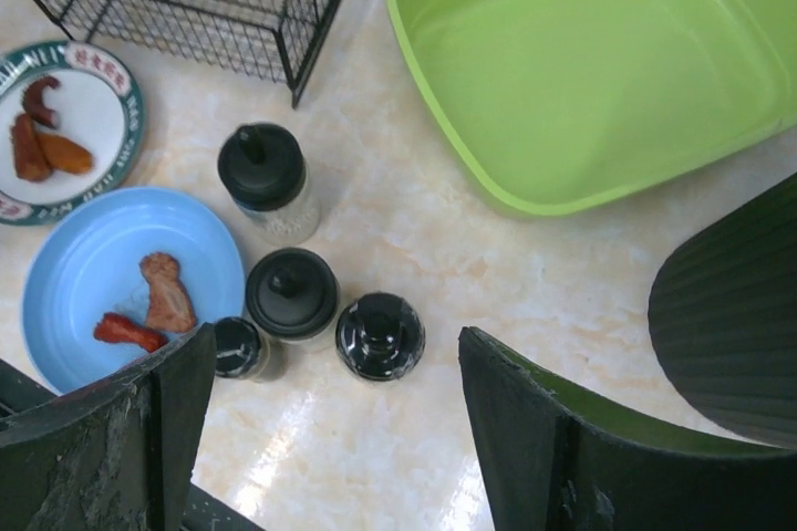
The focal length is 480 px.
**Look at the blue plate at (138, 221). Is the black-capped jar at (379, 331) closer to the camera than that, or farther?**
closer

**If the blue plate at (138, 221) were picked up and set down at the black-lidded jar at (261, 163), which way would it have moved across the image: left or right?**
right

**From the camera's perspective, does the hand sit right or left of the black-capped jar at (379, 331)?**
left

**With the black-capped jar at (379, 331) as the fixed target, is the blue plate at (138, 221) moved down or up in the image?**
down

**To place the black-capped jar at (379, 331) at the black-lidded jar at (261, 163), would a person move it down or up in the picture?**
up

